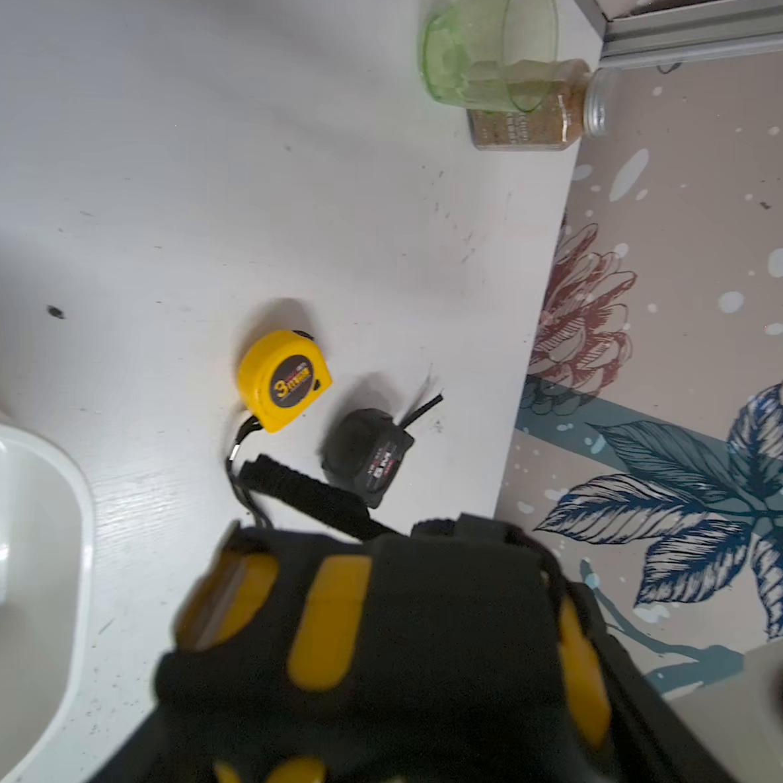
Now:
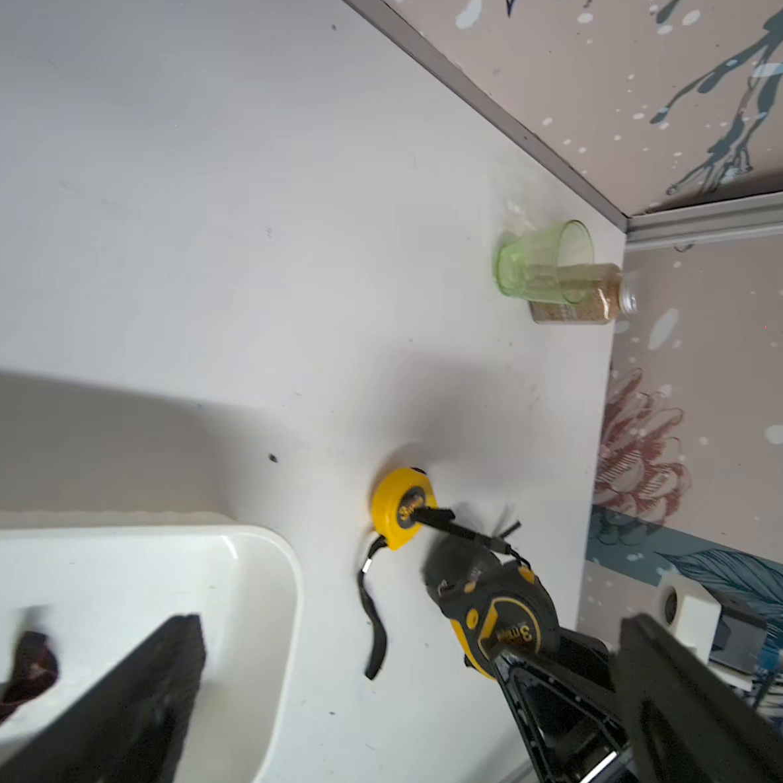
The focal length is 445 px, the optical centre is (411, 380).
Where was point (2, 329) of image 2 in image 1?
out of view
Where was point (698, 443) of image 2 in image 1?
[646, 309]
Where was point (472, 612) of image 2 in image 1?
moved
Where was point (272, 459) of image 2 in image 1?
[54, 313]
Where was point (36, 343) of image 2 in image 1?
out of view
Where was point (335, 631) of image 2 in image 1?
[199, 526]
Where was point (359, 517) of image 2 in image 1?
[223, 393]
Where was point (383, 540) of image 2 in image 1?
[256, 422]
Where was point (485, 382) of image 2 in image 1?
[404, 223]
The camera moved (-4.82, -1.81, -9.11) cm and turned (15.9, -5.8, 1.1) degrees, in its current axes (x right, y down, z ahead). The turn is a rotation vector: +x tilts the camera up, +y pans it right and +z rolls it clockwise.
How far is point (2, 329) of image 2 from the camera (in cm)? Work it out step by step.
Same point in image 1: out of view, so can't triangulate
Estimated depth: about 21.8 cm
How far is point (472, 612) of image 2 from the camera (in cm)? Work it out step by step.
Same point in image 1: it moved, so can't triangulate
Estimated depth: about 29.8 cm
